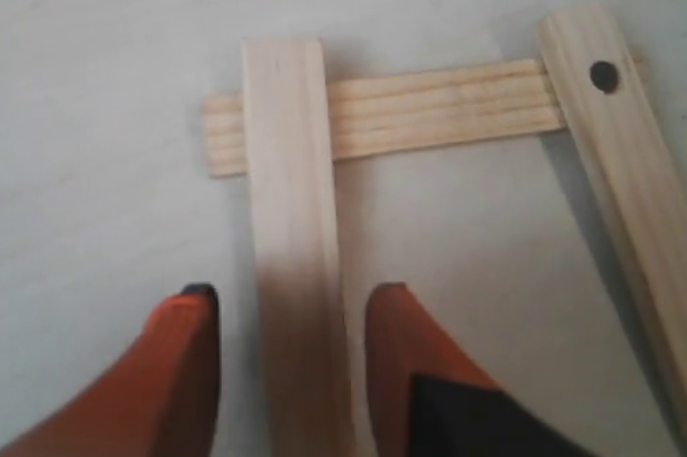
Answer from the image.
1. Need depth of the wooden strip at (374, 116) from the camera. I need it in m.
0.147 m
